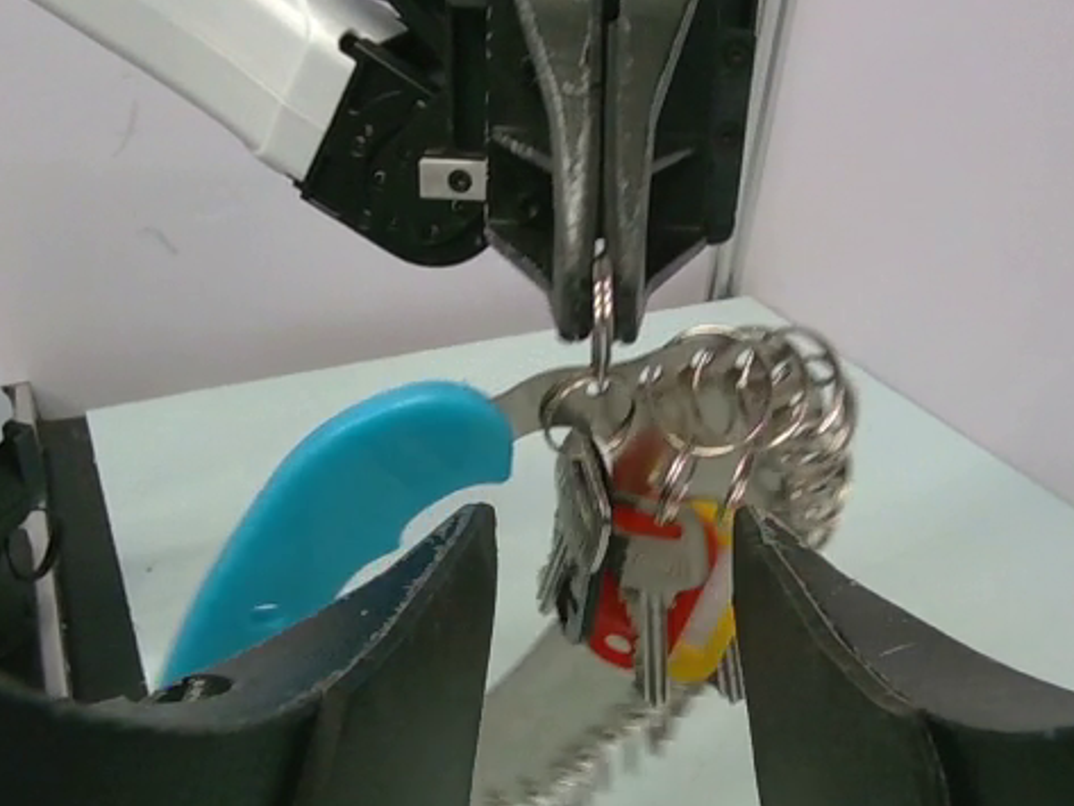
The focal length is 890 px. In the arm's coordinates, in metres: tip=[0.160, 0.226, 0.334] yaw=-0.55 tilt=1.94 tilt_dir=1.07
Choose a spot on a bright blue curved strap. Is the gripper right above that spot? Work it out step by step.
Bright blue curved strap: at (332, 509)
Going straight down, the gripper lands at: (610, 537)
Gap right in the image ≈ -0.046 m
Gap up in the image ≈ -0.001 m
Image right, in the arm's axes = (cos(yaw), sin(yaw)) = (cos(-0.55), sin(-0.55)) = (0.853, -0.523)
Image up, in the arm's axes = (-sin(yaw), cos(yaw)) = (0.523, 0.853)
Move = gap right × image right + gap up × image up = -0.046 × (0.853, -0.523) + (-0.001) × (0.523, 0.853) = (-0.040, 0.023) m
New position = tip + move = (0.160, 0.226) + (-0.040, 0.023) = (0.120, 0.249) m
Distance to move = √((-0.040)² + 0.023²) = 0.046 m
Lined up (within 0.02 m)? 0.046 ≥ 0.02, so no
